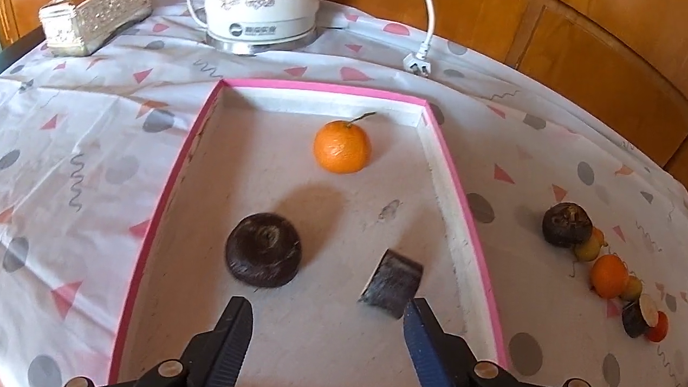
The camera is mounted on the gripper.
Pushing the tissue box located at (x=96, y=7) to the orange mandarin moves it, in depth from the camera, closer
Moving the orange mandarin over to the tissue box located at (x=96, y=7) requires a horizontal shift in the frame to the left.
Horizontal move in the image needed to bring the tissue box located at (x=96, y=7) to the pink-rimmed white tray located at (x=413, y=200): right.
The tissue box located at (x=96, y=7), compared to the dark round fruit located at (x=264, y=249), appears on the left side in the image.
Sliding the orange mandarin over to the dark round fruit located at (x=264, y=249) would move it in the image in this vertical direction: down.
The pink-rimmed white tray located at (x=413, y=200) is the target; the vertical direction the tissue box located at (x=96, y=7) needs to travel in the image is down.
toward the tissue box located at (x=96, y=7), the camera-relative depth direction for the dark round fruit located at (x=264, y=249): farther
